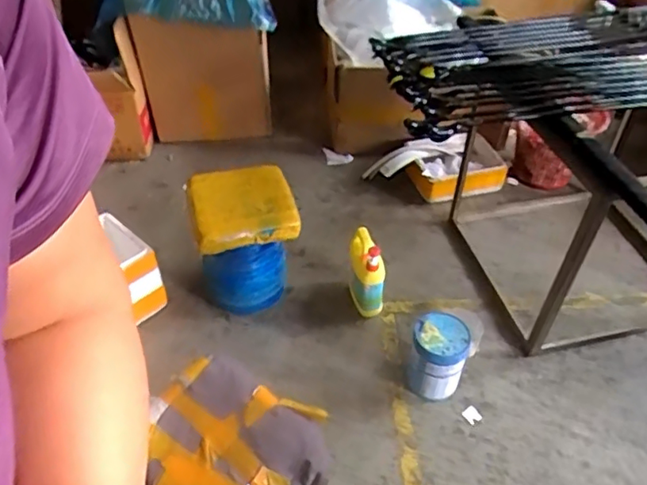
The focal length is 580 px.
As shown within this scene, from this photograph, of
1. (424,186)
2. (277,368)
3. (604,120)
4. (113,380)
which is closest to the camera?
(113,380)

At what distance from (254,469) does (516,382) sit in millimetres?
725

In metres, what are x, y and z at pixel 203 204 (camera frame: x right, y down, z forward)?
(-0.271, -0.085, 1.317)

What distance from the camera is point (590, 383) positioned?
4.498 ft

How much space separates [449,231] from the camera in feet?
5.524

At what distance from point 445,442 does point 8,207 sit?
1.238m

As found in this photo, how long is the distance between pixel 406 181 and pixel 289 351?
64.9 centimetres

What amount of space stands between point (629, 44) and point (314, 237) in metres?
0.901

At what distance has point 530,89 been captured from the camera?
3.929ft

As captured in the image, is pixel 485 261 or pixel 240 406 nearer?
pixel 240 406

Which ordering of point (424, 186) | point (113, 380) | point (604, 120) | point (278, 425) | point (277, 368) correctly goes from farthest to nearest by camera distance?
point (424, 186) → point (604, 120) → point (277, 368) → point (278, 425) → point (113, 380)

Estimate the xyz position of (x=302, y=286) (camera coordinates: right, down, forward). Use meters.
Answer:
(-0.057, 0.119, 1.578)

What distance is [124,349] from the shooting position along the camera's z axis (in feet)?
1.085

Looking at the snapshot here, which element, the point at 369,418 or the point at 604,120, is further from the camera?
the point at 604,120

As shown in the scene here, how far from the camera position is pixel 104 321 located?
329mm

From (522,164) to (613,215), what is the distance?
0.316 meters

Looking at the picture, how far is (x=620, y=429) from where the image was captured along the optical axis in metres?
1.292

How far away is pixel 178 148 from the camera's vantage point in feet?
6.122

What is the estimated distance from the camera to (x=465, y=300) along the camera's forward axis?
60.67 inches

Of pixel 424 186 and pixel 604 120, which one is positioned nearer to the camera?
pixel 604 120

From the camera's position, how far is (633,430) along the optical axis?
128.6 centimetres

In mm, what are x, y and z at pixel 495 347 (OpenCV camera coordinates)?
(433, 264, 1466)

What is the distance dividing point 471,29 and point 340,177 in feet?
1.999
